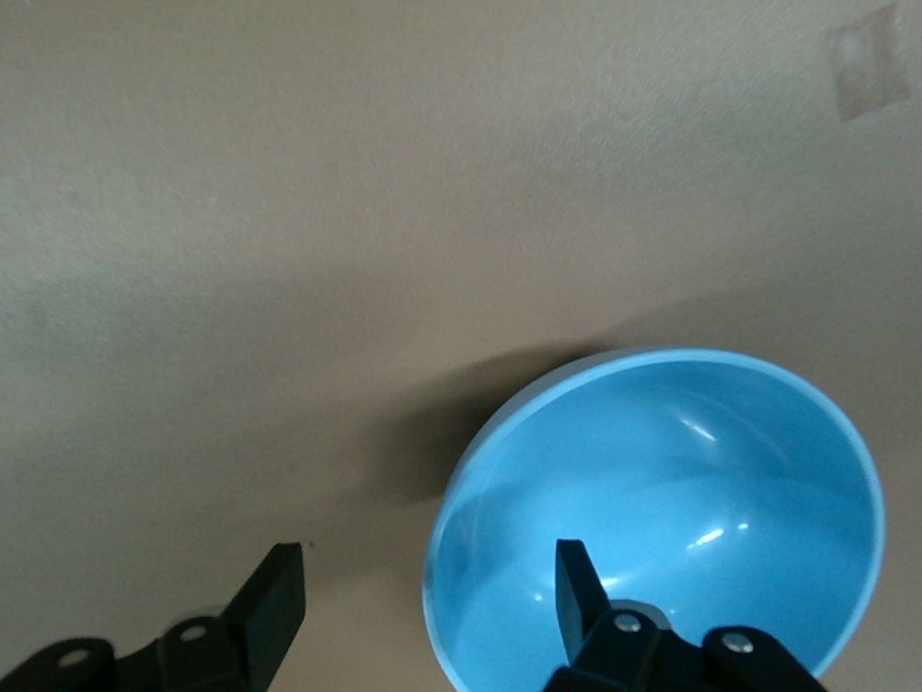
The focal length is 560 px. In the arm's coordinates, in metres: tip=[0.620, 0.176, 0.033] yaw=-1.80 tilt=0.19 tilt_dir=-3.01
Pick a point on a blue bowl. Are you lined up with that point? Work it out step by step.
Blue bowl: pixel (715, 486)
Spot straight below the gripper: (430, 563)
Offset right in the image ≈ 0.105 m
Offset up in the image ≈ 0.000 m
Image right, in the arm's axes = (cos(yaw), sin(yaw)) = (cos(-1.80), sin(-1.80)) = (-0.227, -0.974)
Image up, in the arm's axes = (-sin(yaw), cos(yaw)) = (0.974, -0.227)
Move = offset right · image right + offset up · image up = 0.105 · (-0.227, -0.974) + 0.000 · (0.974, -0.227) = (-0.024, -0.102) m
New position = tip + move = (0.620, 0.176) + (-0.024, -0.102) = (0.596, 0.074) m
Length of the move = √((-0.024)² + (-0.102)²) = 0.105 m
Lined up (within 0.02 m)? 0.105 ≥ 0.02, so no
